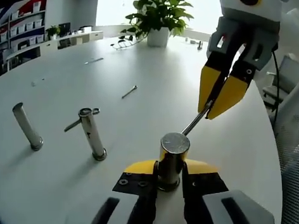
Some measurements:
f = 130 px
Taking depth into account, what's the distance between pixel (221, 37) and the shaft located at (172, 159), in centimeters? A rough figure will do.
About 14cm apart.

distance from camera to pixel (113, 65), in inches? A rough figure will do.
It's roughly 16in from the lens.

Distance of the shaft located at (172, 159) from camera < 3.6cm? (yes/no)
No.

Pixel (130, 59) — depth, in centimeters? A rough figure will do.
The camera is 48cm from pixel (130, 59).

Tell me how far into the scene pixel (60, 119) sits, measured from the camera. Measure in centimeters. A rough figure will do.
Its depth is about 19cm.

